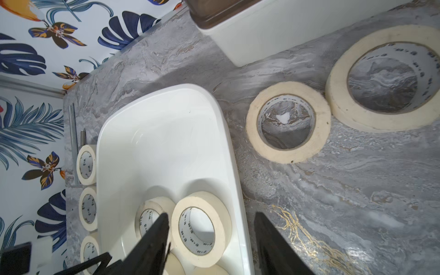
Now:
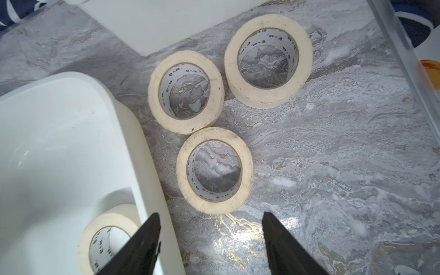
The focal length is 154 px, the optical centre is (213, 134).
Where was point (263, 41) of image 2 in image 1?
[384, 54]
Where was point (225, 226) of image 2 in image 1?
[300, 241]
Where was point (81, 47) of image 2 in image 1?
[185, 56]
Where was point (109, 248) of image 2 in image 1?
[189, 223]
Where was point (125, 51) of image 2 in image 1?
[221, 61]
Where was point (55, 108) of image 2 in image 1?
[166, 106]
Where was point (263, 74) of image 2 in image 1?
[376, 92]
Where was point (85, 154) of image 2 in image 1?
[180, 145]
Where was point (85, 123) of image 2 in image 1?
[183, 119]
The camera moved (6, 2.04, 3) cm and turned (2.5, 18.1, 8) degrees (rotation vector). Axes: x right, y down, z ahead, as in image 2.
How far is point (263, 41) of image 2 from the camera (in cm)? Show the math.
Match in image 1: (384, 54)
Lens distortion: small, but non-square pixels can throw off triangulation
Estimated depth ≈ 24.4 cm
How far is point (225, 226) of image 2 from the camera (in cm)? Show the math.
Match in image 1: (300, 241)
Lens distortion: small, but non-square pixels can throw off triangulation
Estimated depth ≈ 24.4 cm
